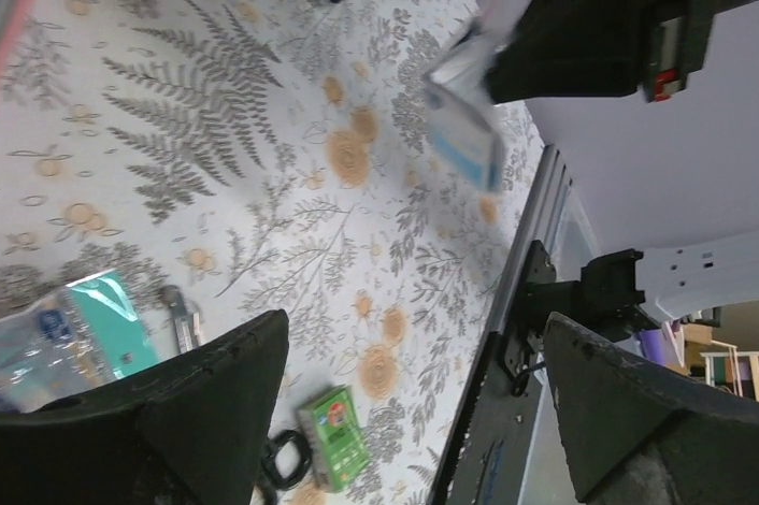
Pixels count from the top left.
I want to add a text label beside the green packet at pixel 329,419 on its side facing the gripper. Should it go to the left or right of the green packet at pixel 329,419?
Right.
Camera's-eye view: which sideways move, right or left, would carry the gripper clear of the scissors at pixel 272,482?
Right.
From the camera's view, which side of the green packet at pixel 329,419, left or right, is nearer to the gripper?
Right.
